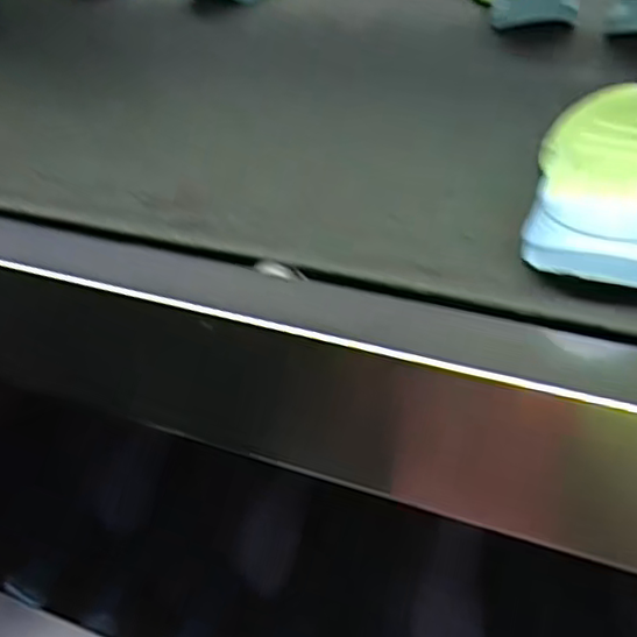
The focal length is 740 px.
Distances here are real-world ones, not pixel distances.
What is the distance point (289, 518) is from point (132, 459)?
20.6 centimetres

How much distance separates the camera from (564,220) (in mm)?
354

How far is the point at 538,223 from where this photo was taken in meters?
0.362

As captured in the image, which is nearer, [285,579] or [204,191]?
[204,191]

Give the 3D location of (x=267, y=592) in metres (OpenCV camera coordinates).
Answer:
(-0.054, 0.287, 0.772)

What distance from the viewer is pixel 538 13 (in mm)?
724

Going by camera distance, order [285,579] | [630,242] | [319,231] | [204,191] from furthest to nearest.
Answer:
1. [285,579]
2. [204,191]
3. [319,231]
4. [630,242]

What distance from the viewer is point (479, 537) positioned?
0.730 m

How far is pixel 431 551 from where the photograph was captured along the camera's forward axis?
749mm

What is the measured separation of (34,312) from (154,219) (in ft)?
1.532

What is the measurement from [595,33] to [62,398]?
2.280 feet

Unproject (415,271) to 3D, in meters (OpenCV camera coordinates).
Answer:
(0.050, -0.024, 0.380)

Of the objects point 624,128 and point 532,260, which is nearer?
point 532,260

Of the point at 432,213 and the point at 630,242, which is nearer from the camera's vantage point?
the point at 630,242

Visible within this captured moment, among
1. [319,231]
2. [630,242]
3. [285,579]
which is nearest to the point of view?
[630,242]

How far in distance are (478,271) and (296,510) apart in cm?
49.8

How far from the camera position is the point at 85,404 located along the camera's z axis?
2.859 ft

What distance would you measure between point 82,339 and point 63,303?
4.7 cm

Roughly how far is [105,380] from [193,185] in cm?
46.6

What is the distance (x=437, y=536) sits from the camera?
753 mm

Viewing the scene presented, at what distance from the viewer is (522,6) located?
72.7cm

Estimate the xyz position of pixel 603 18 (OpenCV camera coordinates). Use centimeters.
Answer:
(26.9, -28.3, 69.7)

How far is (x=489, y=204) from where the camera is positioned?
447 millimetres
